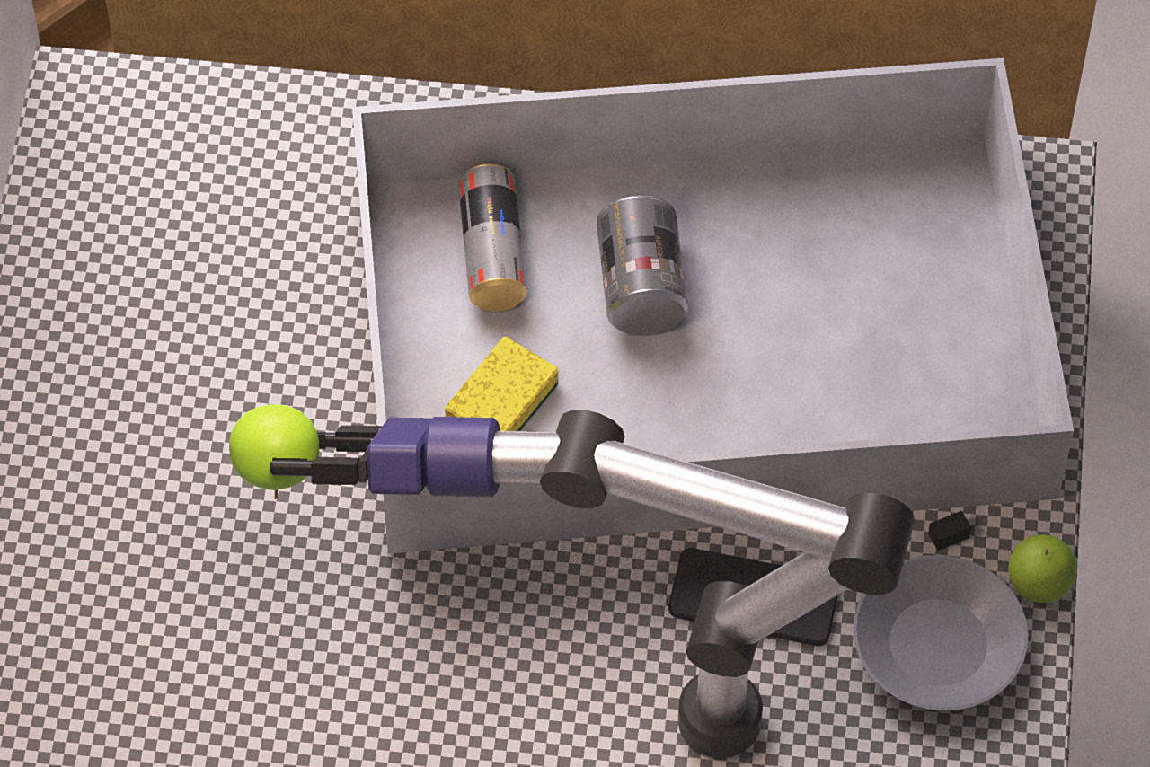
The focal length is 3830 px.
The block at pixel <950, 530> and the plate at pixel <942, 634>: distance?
10 cm

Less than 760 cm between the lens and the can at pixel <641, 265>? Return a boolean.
true

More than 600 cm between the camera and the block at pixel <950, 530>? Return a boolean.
false

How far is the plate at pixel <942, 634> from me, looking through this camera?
335 cm

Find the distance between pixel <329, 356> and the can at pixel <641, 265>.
30 cm

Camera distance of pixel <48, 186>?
359 cm

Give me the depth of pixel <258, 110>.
364 cm

